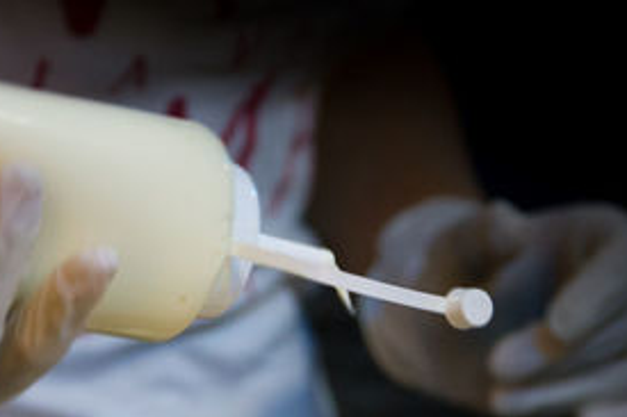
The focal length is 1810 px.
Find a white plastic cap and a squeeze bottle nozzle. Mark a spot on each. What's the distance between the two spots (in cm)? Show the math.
White plastic cap: pixel (238, 233), depth ≈ 47.5 cm
Squeeze bottle nozzle: pixel (324, 270), depth ≈ 47.2 cm
Offset in the image plane ≈ 2.5 cm
Depth offset = 47.5 − 47.2 = 0.3 cm
Distance = √(offset in the image plane² + depth offset²) = √(2.5² + 0.3²) = 2.5 cm
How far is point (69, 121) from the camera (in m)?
0.46
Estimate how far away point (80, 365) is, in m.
0.71
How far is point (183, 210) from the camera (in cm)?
46.7
